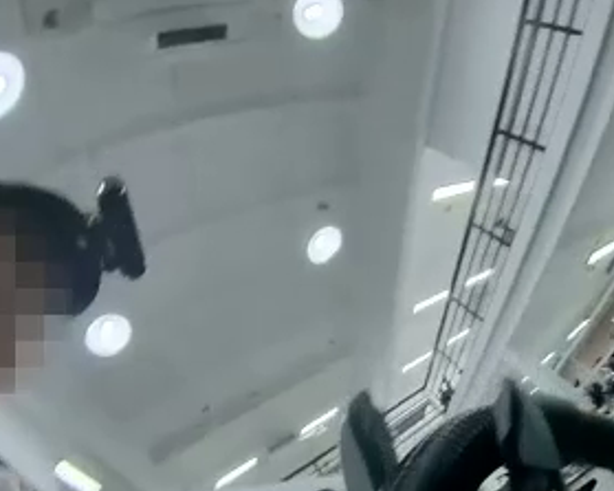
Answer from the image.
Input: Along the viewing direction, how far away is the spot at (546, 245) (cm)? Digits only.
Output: 325
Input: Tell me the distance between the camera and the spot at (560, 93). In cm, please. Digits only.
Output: 289
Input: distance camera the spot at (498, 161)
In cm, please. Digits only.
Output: 386
